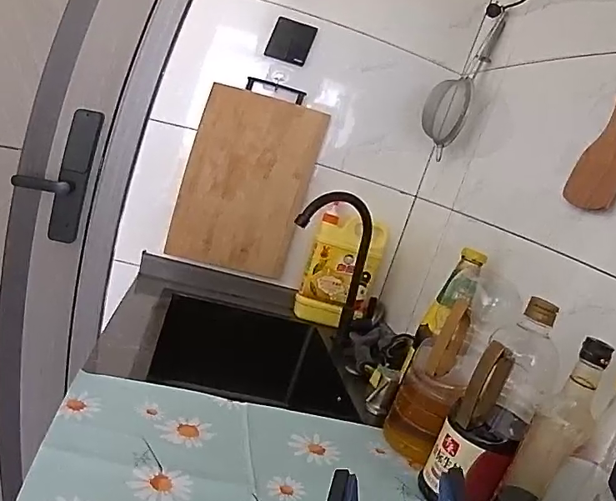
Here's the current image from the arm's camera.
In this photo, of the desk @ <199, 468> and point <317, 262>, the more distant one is point <317, 262>.
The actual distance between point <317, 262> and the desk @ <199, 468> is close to sixty-three centimetres.
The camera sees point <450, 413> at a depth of fifty-four centimetres.
